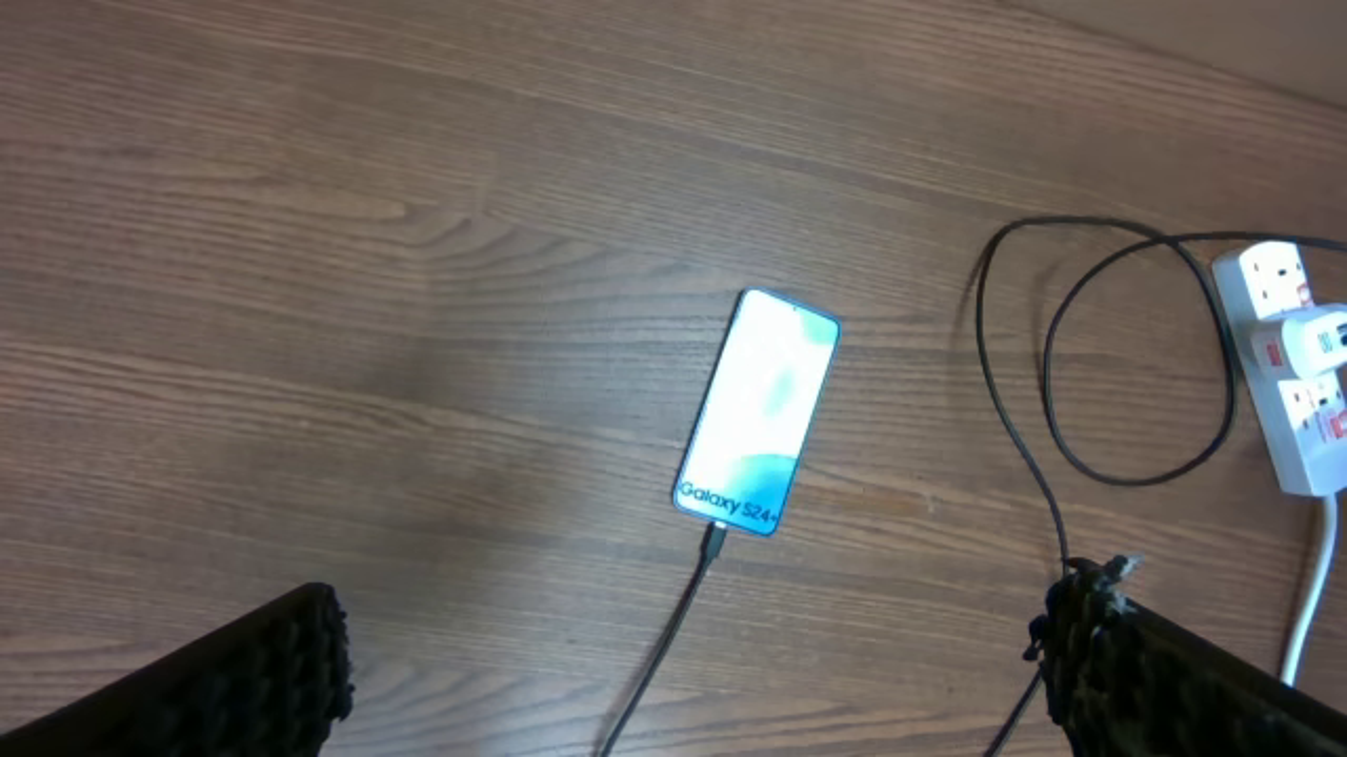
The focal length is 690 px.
If a scanner bar swept this photo starting at its right side, which would it pass over later, the phone or the white plug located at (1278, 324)? the phone
Using clock directions with 12 straight ahead, is the white plug nearer 3 o'clock or 9 o'clock for someone behind the camera facing the same way? 3 o'clock
